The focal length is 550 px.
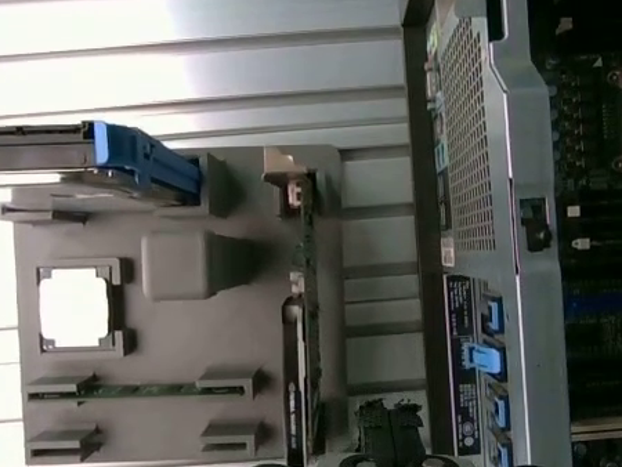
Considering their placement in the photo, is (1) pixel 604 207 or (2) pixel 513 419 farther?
(1) pixel 604 207

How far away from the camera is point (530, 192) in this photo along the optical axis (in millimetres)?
196

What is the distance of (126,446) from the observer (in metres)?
0.37

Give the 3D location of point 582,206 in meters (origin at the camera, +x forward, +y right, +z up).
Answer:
(0.335, 0.173, 0.017)

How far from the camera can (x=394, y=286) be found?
1.199ft

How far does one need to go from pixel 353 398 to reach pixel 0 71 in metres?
0.33

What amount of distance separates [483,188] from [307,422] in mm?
154

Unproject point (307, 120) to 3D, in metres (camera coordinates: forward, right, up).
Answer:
(0.374, -0.002, 0.075)

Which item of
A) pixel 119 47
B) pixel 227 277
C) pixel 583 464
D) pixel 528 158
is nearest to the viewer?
pixel 528 158

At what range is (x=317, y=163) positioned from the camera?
1.203 ft

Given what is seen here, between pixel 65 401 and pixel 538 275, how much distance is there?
292mm

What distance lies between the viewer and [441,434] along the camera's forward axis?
34.5 centimetres

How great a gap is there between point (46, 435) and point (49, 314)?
81 millimetres

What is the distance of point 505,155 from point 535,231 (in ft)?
0.10

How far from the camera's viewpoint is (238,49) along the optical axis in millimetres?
379

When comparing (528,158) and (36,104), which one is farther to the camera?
(36,104)

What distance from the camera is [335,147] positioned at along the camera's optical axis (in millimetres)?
367

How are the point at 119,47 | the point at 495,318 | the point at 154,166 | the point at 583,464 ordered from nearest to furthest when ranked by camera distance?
the point at 495,318 < the point at 154,166 < the point at 583,464 < the point at 119,47

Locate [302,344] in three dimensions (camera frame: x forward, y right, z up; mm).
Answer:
(288, -4, -59)

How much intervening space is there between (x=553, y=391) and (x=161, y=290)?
0.524 feet

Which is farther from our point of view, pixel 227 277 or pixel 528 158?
pixel 227 277

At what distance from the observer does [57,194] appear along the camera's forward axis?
263 mm

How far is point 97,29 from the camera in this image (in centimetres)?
38.8
